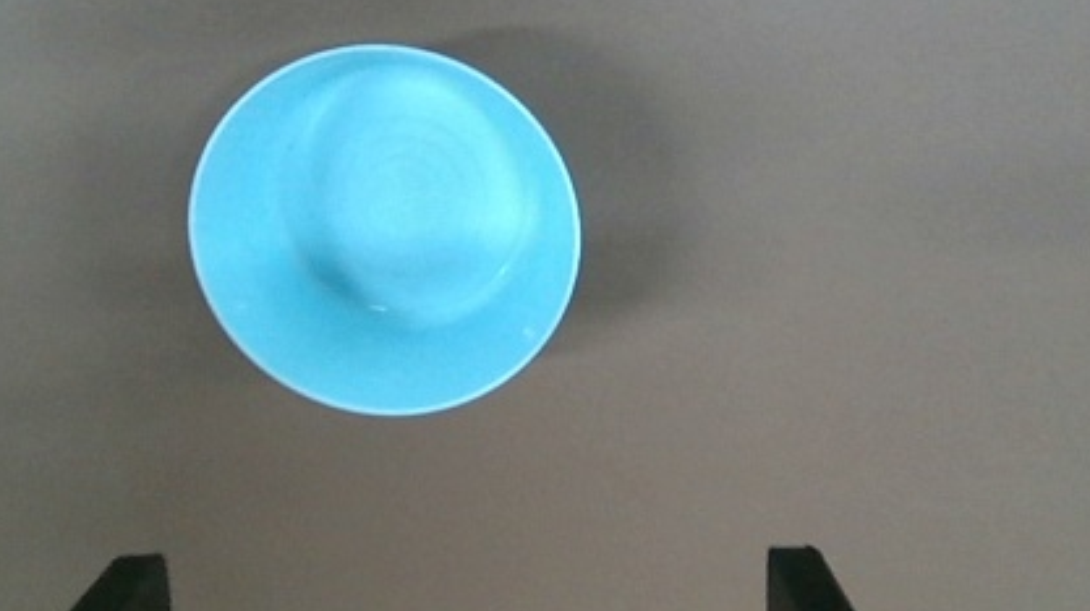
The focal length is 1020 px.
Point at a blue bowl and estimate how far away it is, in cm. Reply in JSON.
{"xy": [382, 210], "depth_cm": 35.1}
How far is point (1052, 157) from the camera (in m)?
0.340
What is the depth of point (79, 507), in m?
0.388
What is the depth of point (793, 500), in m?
0.382
